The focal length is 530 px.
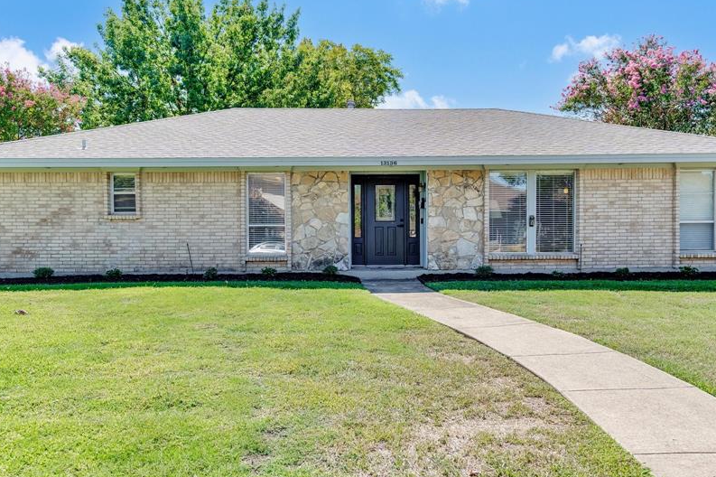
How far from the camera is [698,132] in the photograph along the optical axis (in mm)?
22337

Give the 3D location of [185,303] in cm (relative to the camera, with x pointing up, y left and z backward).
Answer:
(-94, 249, -762)

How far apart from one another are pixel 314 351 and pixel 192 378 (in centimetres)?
118

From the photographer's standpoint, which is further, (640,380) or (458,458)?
(640,380)

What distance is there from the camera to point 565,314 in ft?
22.2

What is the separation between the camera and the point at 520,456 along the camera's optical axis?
2807mm

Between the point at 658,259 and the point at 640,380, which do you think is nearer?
the point at 640,380

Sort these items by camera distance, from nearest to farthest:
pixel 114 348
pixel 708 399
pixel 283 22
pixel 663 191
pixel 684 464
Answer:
1. pixel 684 464
2. pixel 708 399
3. pixel 114 348
4. pixel 663 191
5. pixel 283 22

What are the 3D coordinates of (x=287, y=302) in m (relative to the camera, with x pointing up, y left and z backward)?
(-0.94, 1.04, -7.77)

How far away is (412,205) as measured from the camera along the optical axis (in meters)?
13.0

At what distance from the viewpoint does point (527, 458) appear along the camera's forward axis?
2.79 meters

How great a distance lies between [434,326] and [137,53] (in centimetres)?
2288

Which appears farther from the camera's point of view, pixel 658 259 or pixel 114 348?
pixel 658 259

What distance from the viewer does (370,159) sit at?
11.1 meters

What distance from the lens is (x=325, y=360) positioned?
4608 millimetres

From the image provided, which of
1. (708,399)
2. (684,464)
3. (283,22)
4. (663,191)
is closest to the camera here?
(684,464)

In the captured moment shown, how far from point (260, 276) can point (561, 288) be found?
5.99 meters

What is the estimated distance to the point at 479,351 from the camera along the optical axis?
16.2 ft

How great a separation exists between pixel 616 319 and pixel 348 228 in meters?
6.56

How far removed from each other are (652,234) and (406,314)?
7.76 m

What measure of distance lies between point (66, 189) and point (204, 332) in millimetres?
7893

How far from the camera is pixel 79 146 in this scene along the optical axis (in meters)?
11.8

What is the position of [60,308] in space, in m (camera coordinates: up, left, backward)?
(-0.98, 4.15, -7.35)
